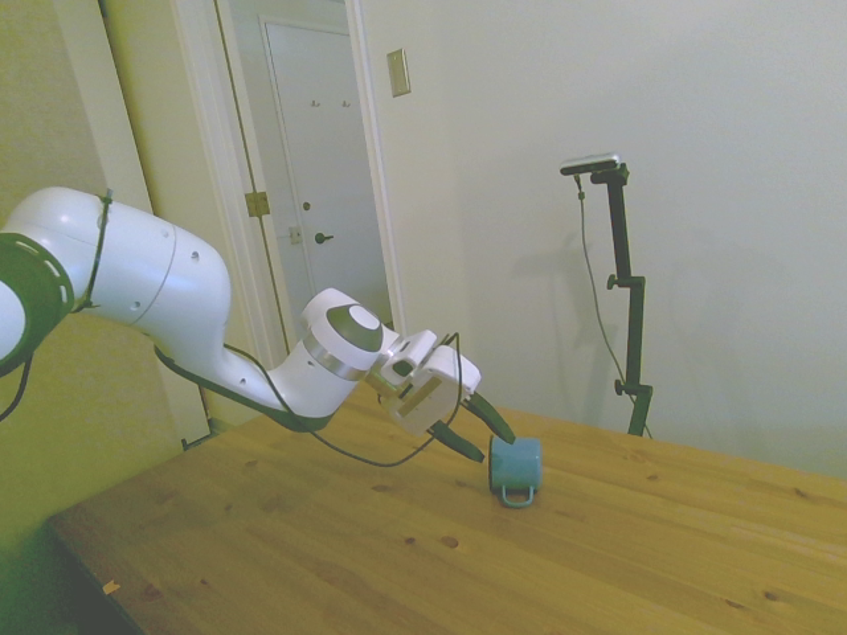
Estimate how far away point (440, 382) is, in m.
0.73
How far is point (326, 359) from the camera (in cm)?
64.9
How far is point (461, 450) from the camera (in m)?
0.81
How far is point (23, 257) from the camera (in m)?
0.37
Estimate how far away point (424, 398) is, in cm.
76.6
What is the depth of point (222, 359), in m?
0.58
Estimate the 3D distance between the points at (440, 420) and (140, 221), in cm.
51.1
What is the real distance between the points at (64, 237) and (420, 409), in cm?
50.6
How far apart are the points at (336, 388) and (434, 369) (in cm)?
13.3
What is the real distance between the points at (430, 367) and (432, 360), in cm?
0.9
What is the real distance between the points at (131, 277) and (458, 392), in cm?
42.5
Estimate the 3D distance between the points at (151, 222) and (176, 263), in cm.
4.5
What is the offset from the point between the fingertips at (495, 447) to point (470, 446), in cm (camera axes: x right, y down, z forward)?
-3.5, 0.5, 3.0
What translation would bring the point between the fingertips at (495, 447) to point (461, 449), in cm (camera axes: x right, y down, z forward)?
-5.0, 0.8, 2.4
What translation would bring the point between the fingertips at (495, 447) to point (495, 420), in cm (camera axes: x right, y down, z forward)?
-0.6, -5.0, -4.1
